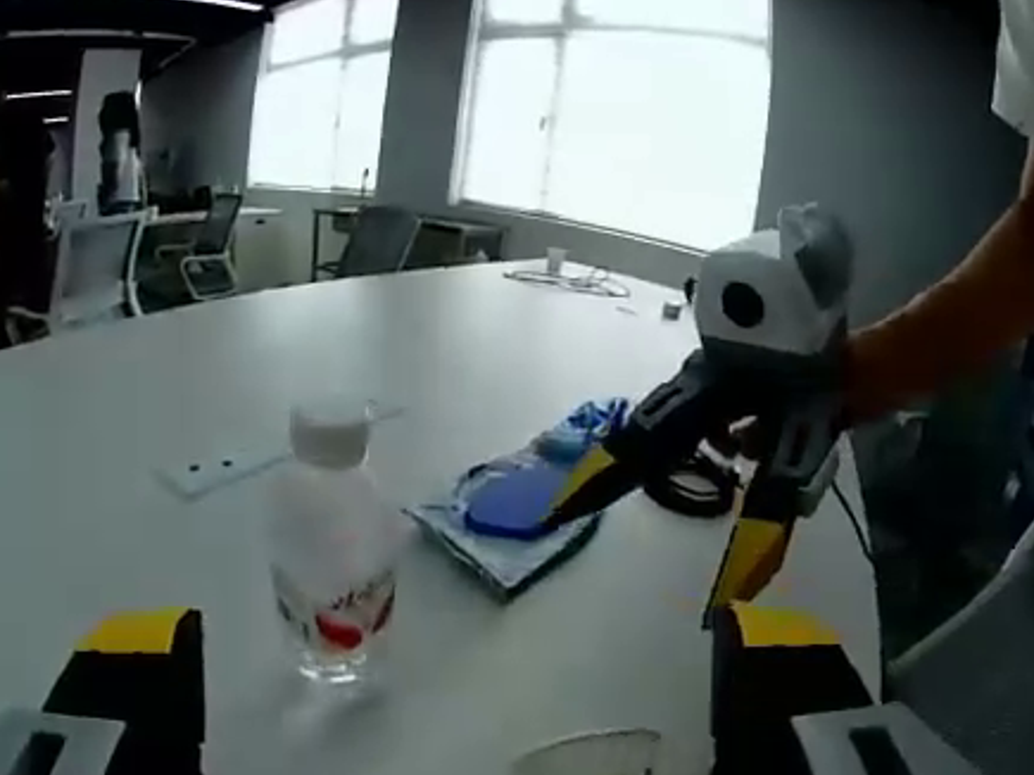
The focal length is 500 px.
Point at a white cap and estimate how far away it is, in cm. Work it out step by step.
Location: (331, 431)
Edge pixels: (331, 400), (331, 467)
Span in the image = 467 − 400 = 67 px
True span ≈ 2.6 cm
Distance from the camera = focal length × true span ÷ span in the image = 500 × 2.6 ÷ 67 = 19.4 cm
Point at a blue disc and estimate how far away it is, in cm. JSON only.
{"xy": [509, 505], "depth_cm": 42.8}
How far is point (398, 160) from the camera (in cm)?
302.3
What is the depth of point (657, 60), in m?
2.013
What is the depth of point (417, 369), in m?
0.727
